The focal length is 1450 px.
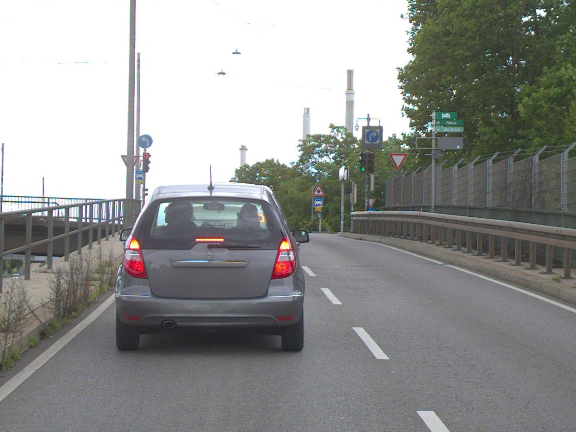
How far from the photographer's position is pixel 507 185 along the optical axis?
34.2 m

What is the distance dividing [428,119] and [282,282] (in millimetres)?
38289

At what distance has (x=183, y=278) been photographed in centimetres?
1302

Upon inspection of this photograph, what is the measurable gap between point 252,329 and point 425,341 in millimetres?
2839

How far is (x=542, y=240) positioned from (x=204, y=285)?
1334cm

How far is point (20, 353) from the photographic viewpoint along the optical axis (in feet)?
40.2

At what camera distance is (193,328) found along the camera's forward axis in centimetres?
1292

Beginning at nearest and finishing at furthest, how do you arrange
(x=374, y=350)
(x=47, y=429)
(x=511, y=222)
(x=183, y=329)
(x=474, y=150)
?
(x=47, y=429), (x=183, y=329), (x=374, y=350), (x=511, y=222), (x=474, y=150)

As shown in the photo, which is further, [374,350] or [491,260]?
[491,260]

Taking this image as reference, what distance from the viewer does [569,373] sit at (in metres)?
12.6

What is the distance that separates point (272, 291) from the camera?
1302cm

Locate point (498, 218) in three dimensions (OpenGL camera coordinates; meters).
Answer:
(4.91, -0.05, -33.85)

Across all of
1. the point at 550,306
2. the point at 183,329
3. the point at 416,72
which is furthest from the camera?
the point at 416,72

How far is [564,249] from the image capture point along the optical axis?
79.6 feet

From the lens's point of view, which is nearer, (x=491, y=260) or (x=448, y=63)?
(x=491, y=260)

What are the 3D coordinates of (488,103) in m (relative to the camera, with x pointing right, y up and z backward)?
(6.18, 3.44, -44.66)

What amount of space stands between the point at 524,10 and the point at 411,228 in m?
7.46

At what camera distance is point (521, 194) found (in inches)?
1266

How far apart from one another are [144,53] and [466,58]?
18.1 m

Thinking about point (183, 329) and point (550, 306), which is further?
point (550, 306)

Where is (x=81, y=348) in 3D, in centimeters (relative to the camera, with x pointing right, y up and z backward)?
(-199, -127, -1389)

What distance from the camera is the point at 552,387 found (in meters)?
11.7

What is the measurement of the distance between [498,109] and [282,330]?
124 ft
